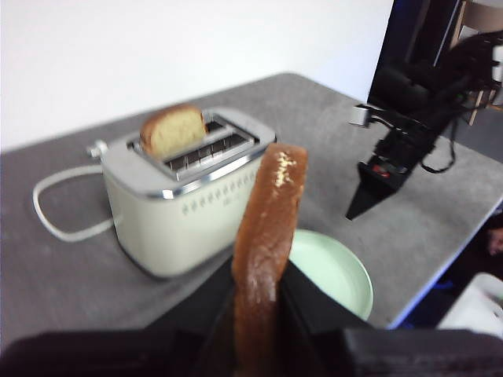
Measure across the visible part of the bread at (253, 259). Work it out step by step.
Physical span ≈ 1.6 cm
Edges: (233, 256), (286, 264)
Apparent span = √((286 − 233)² + (264 − 256)²) = 54 px
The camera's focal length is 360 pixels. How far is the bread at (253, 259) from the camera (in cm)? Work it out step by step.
Depth = focal length × physical span ÷ apparent span = 360 × 1.6 ÷ 54 = 10.7 cm
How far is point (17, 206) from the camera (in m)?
0.637
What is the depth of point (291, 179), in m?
0.113
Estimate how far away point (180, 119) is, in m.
0.509
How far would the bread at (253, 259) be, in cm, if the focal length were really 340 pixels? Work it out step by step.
Depth = focal length × physical span ÷ apparent span = 340 × 1.6 ÷ 54 = 10.1 cm
